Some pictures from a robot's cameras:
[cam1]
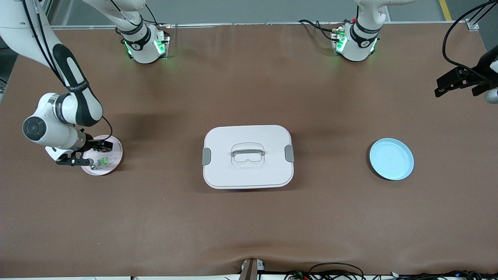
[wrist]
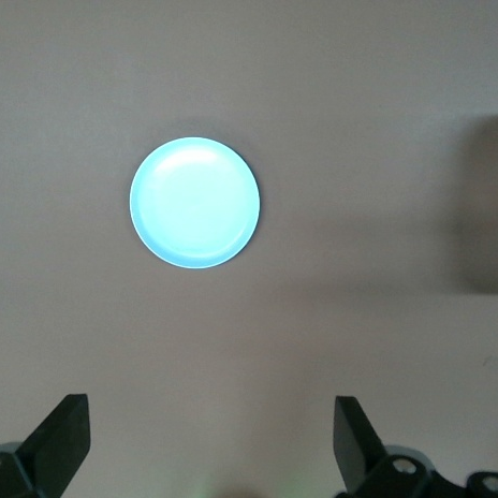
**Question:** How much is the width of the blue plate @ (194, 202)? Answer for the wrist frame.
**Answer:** Something like 18.7 centimetres.

